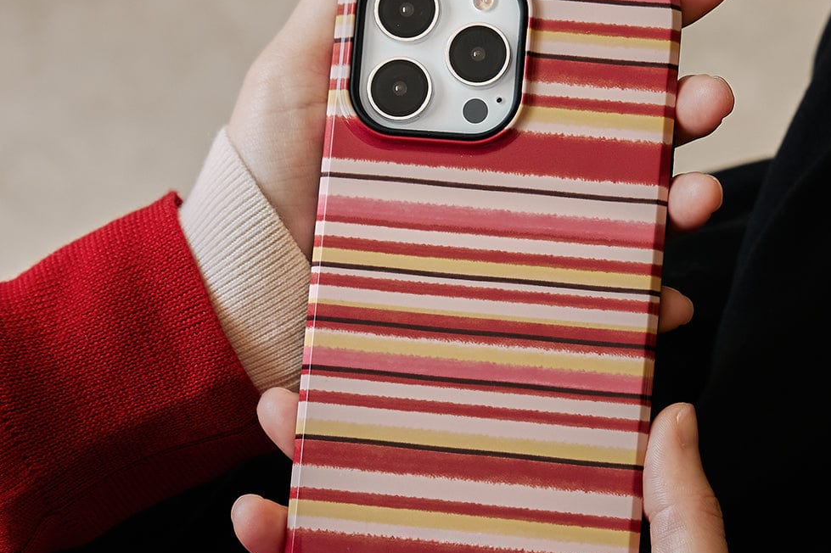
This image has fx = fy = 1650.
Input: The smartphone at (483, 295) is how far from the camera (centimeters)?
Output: 38.2 centimeters
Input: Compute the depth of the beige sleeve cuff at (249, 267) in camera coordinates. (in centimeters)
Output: 40.8 centimeters
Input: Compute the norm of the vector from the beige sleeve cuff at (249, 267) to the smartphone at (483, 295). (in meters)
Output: 0.064 meters
